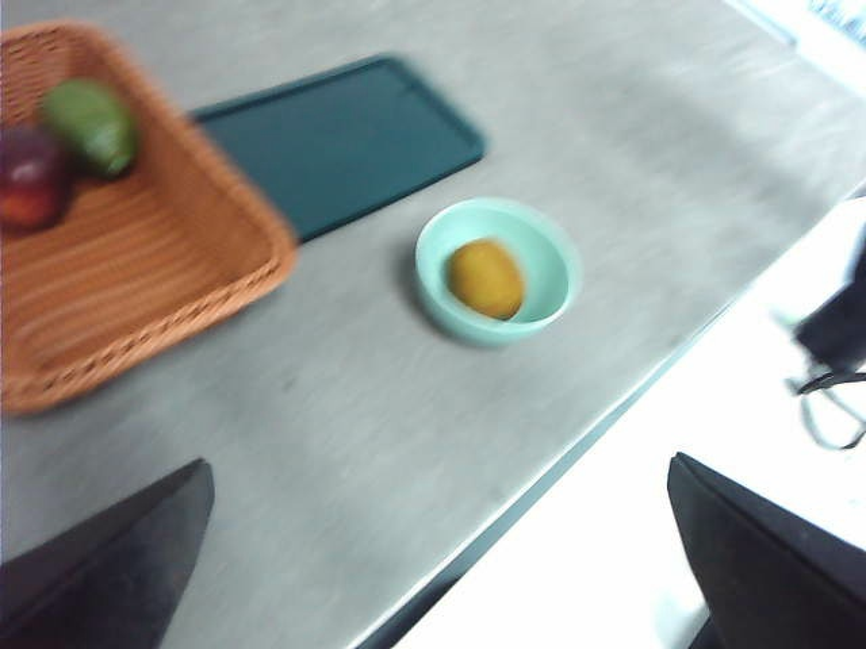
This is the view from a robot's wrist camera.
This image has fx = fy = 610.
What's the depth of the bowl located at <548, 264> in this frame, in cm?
48.9cm, roughly.

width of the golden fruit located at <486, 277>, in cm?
Looks like 5.6cm.

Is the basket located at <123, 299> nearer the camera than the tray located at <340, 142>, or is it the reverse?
the basket

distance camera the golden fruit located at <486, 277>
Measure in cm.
I'd estimate 45.3cm.

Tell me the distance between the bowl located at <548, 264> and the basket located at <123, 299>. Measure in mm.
About 308mm, straight-line.

